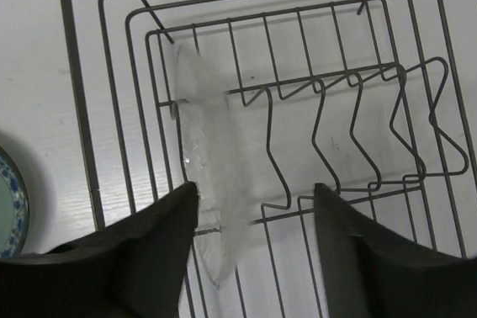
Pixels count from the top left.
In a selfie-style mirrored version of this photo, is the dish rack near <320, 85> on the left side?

Yes.

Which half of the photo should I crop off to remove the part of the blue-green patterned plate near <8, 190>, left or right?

Left.

